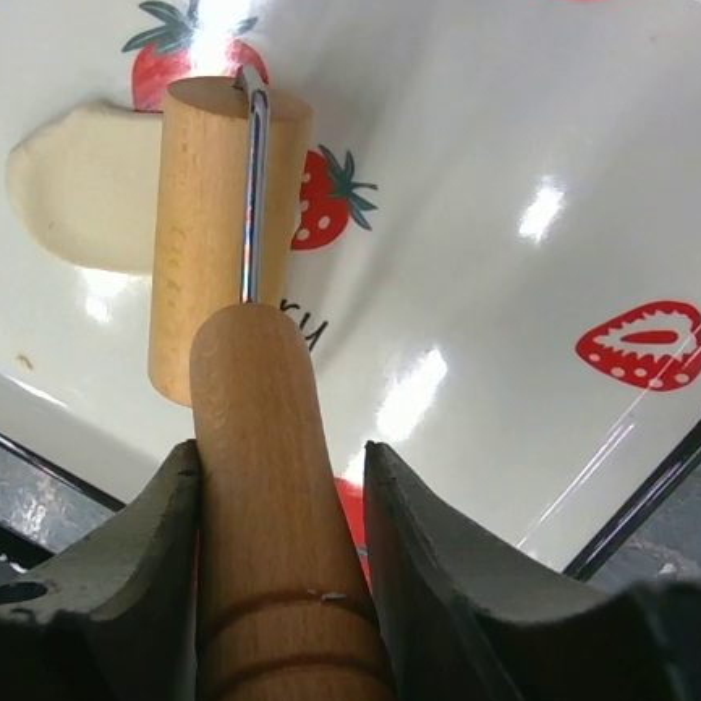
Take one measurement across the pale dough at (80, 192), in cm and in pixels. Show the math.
Physical size: about 5.5 cm
Endpoints: (76, 264), (87, 104)
Size in the image = sqrt((87 - 76)^2 + (264 - 104)^2) = 160 px
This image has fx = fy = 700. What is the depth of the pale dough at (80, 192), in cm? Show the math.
Distance from the camera = focal length * physical size / size in the image = 700 * 5.5 / 160 = 24.1 cm
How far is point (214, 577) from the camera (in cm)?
11.2
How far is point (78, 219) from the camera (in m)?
0.25
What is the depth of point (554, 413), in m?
0.24
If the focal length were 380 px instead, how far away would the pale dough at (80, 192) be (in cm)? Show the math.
Distance from the camera = focal length * physical size / size in the image = 380 * 5.5 / 160 = 13.1 cm
